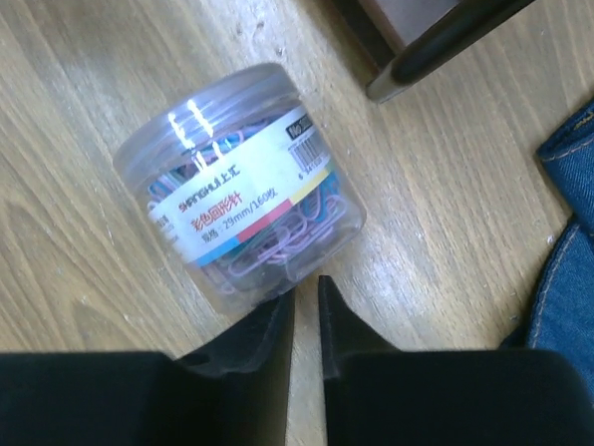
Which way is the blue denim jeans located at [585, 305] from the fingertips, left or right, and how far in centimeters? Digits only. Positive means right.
12.0
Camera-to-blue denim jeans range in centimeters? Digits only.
16.7
